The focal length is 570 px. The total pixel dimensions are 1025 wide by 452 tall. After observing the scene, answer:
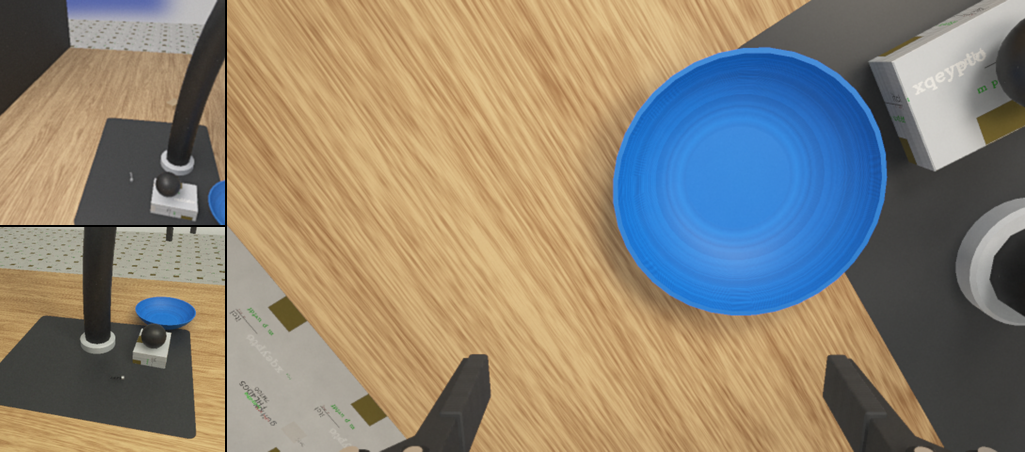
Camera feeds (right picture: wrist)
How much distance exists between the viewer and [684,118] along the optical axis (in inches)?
14.53

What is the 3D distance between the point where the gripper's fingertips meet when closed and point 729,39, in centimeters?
25.5

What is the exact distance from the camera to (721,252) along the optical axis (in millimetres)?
398

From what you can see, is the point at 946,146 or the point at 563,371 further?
the point at 563,371

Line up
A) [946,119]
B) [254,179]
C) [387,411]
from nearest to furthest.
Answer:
[946,119] → [254,179] → [387,411]

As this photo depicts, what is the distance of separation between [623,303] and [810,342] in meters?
0.144

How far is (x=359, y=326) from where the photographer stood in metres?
0.421

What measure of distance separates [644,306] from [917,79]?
23.1cm

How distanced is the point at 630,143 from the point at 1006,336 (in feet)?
1.059

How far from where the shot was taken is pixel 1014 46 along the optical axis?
0.304 meters

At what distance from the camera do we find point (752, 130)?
37.8cm

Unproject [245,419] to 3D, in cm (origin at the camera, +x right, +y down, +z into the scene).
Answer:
(-79.0, 40.0, 117.8)

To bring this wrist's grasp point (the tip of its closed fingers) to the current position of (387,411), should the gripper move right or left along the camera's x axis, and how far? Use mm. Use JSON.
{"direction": "left", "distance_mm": 195}

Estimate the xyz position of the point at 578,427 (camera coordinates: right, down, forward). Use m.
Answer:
(-0.037, 0.158, 0.447)

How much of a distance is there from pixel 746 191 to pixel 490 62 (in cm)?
19.0

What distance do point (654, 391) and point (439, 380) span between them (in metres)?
0.164

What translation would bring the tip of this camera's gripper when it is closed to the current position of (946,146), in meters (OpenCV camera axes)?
(0.188, -0.097, 0.168)

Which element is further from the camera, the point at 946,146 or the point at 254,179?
the point at 254,179

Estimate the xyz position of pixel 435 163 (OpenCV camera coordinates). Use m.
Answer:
(-0.130, -0.043, 0.387)

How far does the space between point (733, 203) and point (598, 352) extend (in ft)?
0.493

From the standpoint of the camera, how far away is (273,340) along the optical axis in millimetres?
1127

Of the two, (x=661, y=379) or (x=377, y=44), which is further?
(x=661, y=379)

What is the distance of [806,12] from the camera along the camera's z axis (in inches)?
14.23

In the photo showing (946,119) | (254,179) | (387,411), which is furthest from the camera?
(387,411)

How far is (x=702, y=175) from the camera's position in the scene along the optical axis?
38.7cm

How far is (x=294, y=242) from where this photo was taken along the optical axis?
0.403 m

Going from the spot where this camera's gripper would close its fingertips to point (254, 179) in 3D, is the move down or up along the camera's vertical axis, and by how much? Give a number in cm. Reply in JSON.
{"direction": "up", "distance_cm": 8.0}
